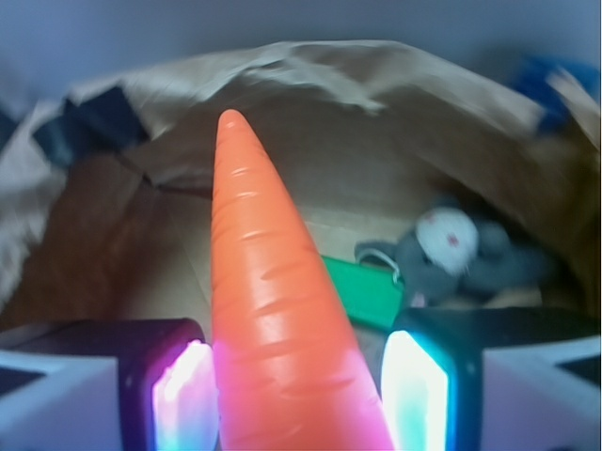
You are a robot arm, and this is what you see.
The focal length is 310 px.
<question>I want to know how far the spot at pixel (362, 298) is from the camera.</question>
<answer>0.162 m, roughly.</answer>
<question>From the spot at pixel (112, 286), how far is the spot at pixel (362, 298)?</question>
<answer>~0.156 m</answer>
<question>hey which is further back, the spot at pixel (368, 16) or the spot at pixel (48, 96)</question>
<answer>The spot at pixel (48, 96) is deeper.</answer>
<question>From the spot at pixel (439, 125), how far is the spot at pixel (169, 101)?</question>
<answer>About 0.100 m, straight-line.</answer>
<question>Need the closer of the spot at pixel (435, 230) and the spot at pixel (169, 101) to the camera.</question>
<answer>Pretty sure it's the spot at pixel (169, 101).</answer>
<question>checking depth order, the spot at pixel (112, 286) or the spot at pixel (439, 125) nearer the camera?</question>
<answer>The spot at pixel (439, 125), by the look of it.</answer>
